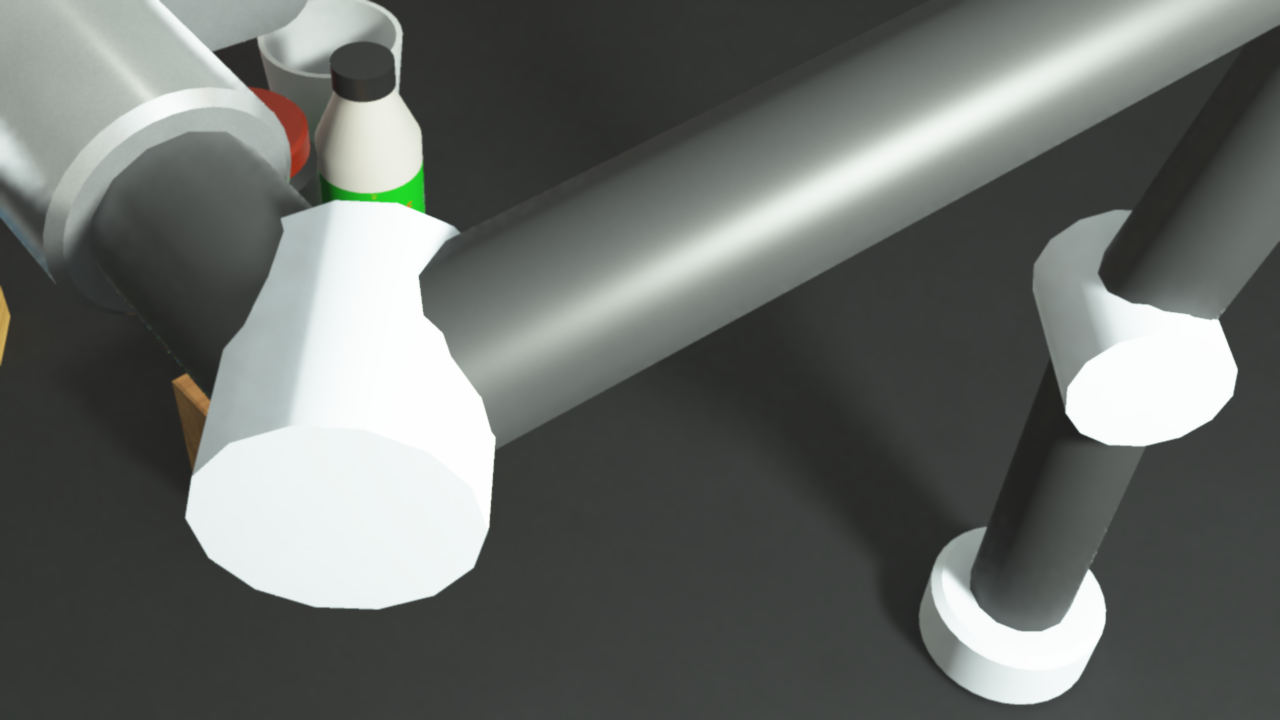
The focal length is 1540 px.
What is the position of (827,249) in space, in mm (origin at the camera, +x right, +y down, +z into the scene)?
(41, -24, 333)

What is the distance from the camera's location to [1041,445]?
58.1cm

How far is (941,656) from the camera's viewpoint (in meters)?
0.667

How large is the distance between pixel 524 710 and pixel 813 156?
0.384 meters

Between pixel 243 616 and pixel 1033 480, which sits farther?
pixel 243 616

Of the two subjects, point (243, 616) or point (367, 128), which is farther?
point (367, 128)

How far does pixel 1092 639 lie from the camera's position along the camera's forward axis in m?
0.652

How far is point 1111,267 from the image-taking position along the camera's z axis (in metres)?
0.526

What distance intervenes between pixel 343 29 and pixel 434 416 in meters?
0.576

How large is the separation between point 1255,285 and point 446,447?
0.697m

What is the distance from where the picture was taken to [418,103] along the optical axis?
3.056ft

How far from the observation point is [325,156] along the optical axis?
2.403ft

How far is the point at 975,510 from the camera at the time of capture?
0.739m

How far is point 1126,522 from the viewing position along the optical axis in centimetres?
74.0

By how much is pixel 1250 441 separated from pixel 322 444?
624 mm

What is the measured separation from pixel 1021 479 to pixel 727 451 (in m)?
0.187

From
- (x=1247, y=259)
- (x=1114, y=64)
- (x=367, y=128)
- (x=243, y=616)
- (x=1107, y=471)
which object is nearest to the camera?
(x=1114, y=64)

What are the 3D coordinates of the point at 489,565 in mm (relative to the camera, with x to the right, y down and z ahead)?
(-68, 93, 698)

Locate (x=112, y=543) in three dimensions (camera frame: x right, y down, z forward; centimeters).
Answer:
(-23.8, 8.3, 69.3)

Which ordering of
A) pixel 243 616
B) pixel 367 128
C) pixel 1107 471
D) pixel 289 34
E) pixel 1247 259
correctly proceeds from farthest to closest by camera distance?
1. pixel 289 34
2. pixel 367 128
3. pixel 243 616
4. pixel 1107 471
5. pixel 1247 259

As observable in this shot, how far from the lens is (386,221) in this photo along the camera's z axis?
0.315 m

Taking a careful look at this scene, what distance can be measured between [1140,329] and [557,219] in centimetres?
26.9
